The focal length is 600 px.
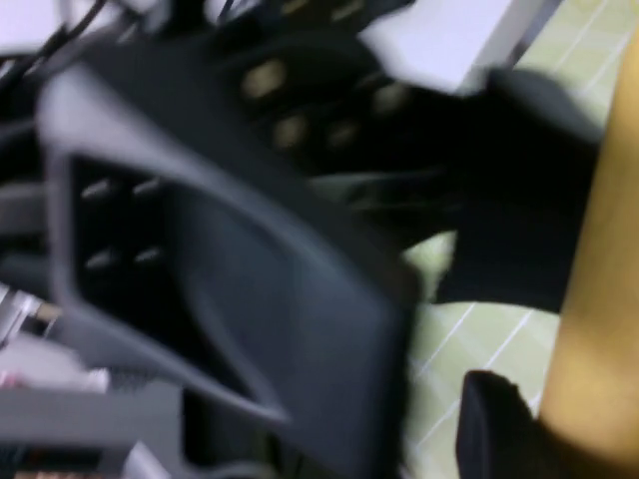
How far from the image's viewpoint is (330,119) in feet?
0.412

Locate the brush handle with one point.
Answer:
[599, 300]

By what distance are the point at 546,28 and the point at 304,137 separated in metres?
0.408

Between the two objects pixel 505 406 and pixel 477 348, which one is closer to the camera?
pixel 505 406

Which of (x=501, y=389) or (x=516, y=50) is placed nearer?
(x=501, y=389)

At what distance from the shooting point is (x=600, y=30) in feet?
1.381

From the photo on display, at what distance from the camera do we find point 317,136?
0.125 metres

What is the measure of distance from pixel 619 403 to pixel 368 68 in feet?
0.270

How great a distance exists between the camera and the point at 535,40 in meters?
0.465

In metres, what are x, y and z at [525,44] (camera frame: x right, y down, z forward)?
(0.166, -0.157, 0.472)

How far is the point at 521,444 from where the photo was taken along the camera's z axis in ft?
0.280

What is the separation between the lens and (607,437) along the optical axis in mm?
91

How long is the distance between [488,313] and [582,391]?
1.160ft

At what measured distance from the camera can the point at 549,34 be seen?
1.497 ft

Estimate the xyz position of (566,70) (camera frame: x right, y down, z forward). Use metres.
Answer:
(0.181, -0.125, 0.432)

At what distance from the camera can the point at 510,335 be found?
0.415 m

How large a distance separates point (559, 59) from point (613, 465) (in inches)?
16.13
